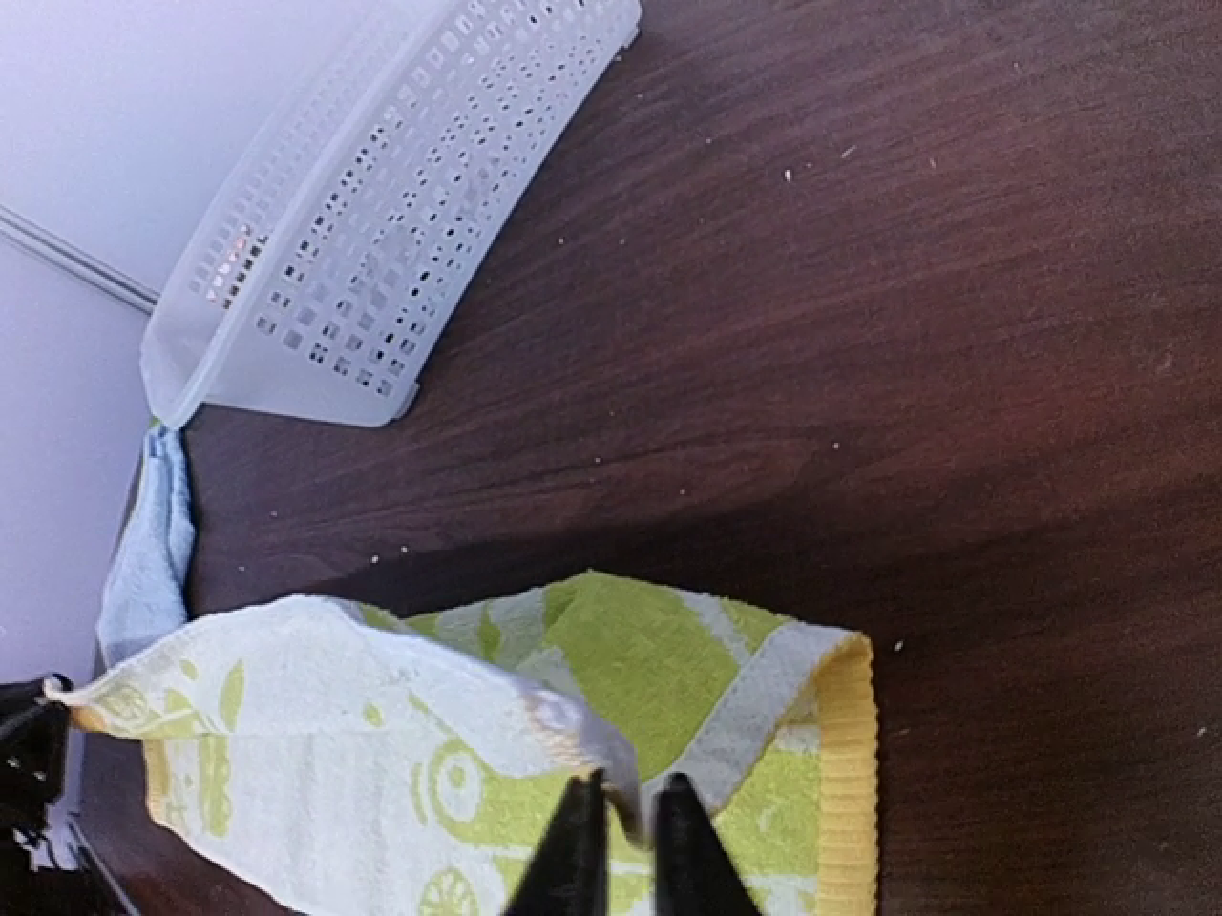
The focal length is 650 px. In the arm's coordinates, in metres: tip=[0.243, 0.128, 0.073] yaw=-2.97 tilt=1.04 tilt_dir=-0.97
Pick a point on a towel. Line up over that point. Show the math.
Towel: pixel (382, 735)
Where the gripper would land: (780, 784)
Gap right in the picture ≈ -0.157 m
Gap up in the picture ≈ 0.015 m
Picture right, in the arm's axes = (cos(yaw), sin(yaw)) = (cos(-2.97), sin(-2.97)) = (-0.985, -0.171)
Picture up, in the arm's axes = (-sin(yaw), cos(yaw)) = (0.171, -0.985)
Move = gap right * picture right + gap up * picture up = -0.157 * (-0.985, -0.171) + 0.015 * (0.171, -0.985) = (0.157, 0.012) m
Target = tip + move = (0.243, 0.128) + (0.157, 0.012) = (0.400, 0.140) m
Distance to move = sqrt(0.157^2 + 0.012^2) = 0.157 m
Lined up to begin with (within 0.02 m)? 0.157 >= 0.02, so no
